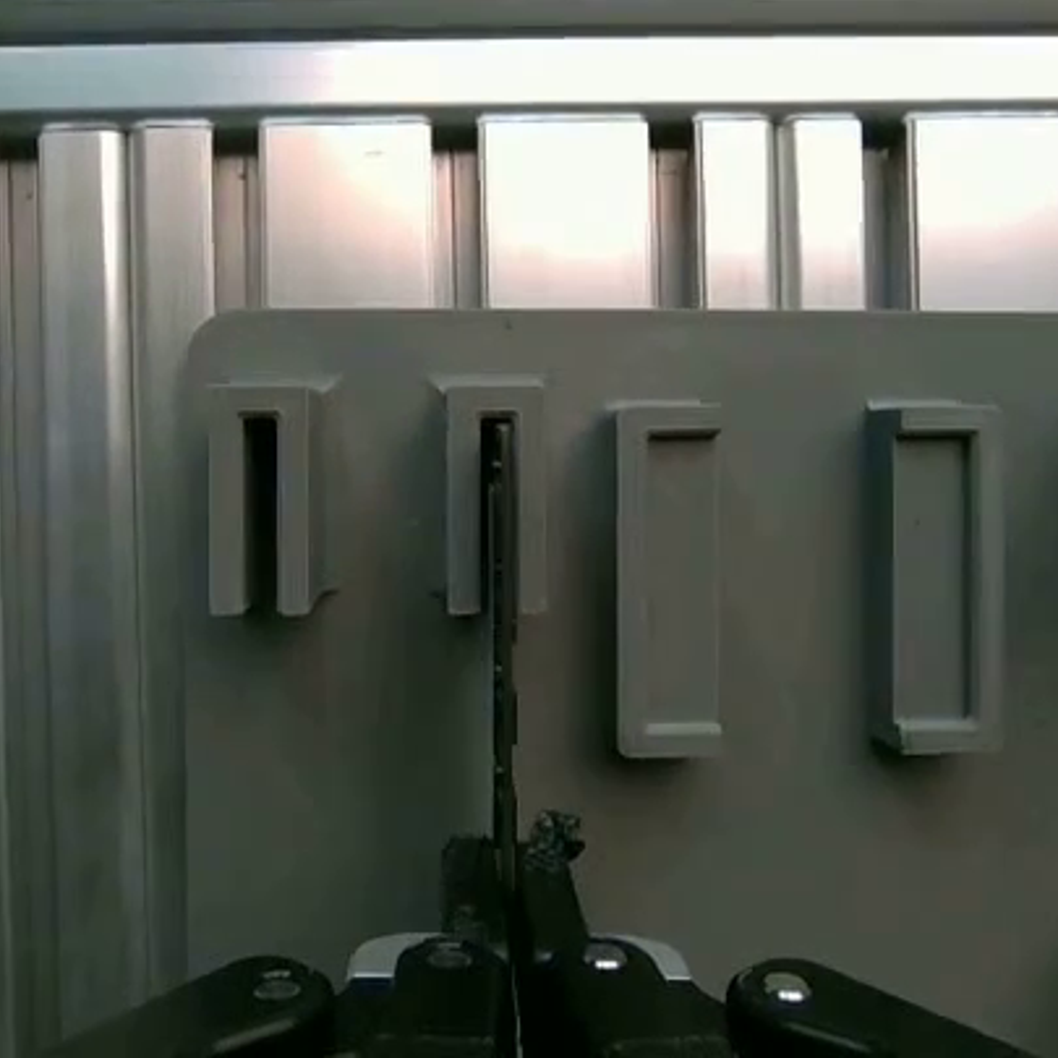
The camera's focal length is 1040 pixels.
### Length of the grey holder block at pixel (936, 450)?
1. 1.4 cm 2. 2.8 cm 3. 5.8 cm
3. 5.8 cm

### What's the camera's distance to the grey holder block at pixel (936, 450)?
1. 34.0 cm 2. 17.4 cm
2. 17.4 cm

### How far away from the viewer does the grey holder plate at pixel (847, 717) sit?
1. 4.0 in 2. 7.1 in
2. 7.1 in

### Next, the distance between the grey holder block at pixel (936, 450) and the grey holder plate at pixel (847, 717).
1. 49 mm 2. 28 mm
1. 49 mm

